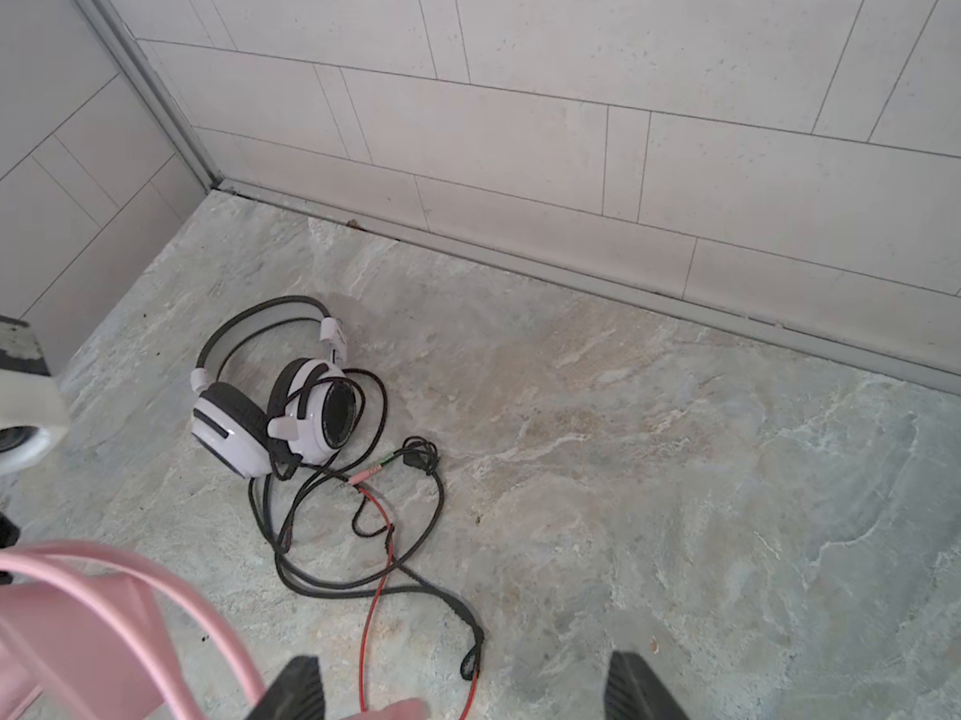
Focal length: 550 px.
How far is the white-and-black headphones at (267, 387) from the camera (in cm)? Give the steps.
Real span ≈ 14.2 cm
Edge pixels: (194, 402), (343, 372)
Span in pixels = √((343 - 194)² + (402 - 372)²) = 152 px
Depth = focal length × real span / span in pixels = 550 × 14.2 / 152 = 51.4 cm
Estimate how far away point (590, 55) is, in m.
0.456
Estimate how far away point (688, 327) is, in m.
0.582
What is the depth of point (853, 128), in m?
0.406
